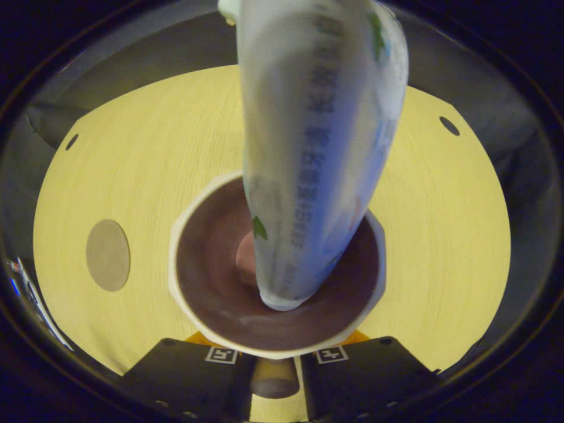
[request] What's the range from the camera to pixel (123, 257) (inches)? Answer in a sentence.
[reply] The range from the camera to pixel (123, 257) is 5.6 in.
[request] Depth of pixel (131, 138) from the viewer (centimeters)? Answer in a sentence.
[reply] From the lens, pixel (131, 138) is about 18.5 cm away.
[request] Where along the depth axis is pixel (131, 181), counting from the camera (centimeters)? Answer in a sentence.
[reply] Pixel (131, 181) has a depth from the camera of 16.7 cm.
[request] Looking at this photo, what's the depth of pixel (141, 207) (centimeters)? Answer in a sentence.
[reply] Pixel (141, 207) appears at a camera distance of 15.8 cm.
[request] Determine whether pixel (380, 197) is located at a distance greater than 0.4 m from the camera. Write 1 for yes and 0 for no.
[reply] 0
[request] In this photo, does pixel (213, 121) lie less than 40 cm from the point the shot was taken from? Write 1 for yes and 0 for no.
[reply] 1
